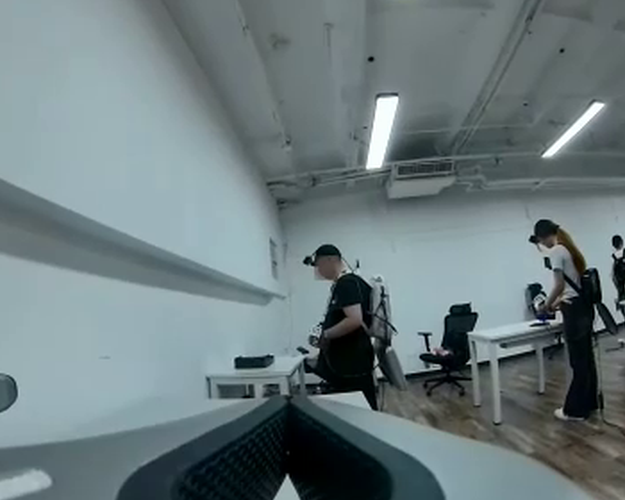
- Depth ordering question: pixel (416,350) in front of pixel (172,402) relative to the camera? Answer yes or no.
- No
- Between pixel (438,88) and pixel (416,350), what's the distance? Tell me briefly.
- The real-world distance between pixel (438,88) and pixel (416,350) is approximately 3.32 metres.
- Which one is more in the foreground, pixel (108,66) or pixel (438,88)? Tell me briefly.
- Of pixel (438,88) and pixel (108,66), the one nearer the lens is pixel (108,66).
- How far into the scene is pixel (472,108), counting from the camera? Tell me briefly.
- Looking through the camera, pixel (472,108) is about 2.90 metres away.
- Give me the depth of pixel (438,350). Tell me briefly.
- Measured from the camera, pixel (438,350) is 2.88 metres away.
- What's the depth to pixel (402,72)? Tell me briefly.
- Along the camera's viewing axis, pixel (402,72) is 2.39 metres out.
